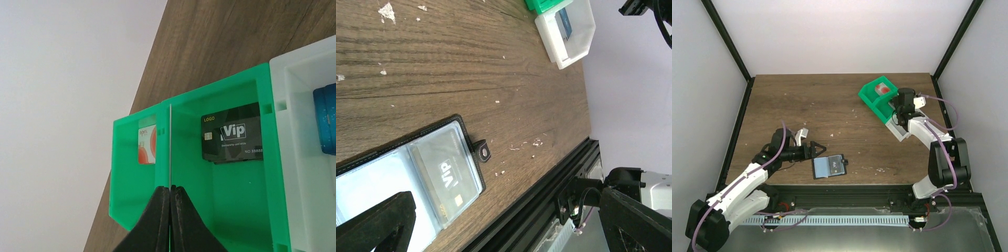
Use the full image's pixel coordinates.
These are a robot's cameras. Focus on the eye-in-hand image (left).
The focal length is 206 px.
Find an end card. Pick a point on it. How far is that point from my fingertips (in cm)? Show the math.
Where the fingertips would meet: at (170, 199), depth ≈ 9.5 cm
End card: at (326, 119), depth ≈ 15.7 cm
Forward = object depth - fingertip depth = 15.7 - 9.5 = 6.2 cm
Right of the fingertips ≈ 12.2 cm
Down from the fingertips ≈ -3.9 cm
Total distance = √(forward² + right² + down²) = √(6.2² + 12.2² + (-3.9)²) = 14.2 cm
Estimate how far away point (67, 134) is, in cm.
39.0
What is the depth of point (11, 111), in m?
0.323
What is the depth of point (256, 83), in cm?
15.0
